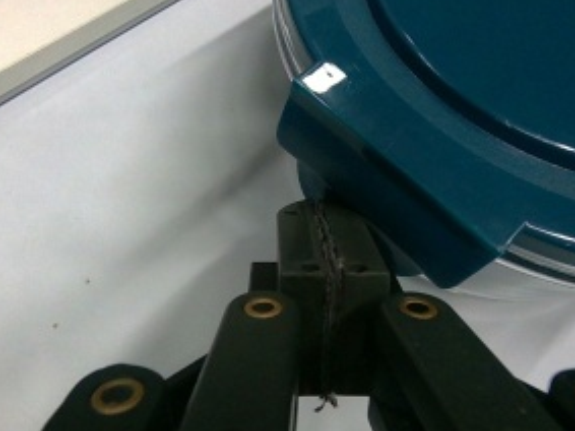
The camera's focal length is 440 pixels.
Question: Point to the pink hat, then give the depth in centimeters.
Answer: I don't see a pink hat.

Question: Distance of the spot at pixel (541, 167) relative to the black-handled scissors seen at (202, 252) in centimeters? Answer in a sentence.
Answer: I can't see the black-handled scissors here.

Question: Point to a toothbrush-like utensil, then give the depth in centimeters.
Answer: No toothbrush-like utensil in view, so I can't say.

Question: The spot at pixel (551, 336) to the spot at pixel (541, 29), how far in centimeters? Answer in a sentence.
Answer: The Euclidean distance from the spot at pixel (551, 336) to the spot at pixel (541, 29) measures 9.5 cm.

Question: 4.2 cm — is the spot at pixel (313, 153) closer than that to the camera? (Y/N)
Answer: N.

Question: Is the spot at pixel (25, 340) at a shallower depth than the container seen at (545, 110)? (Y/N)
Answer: N.

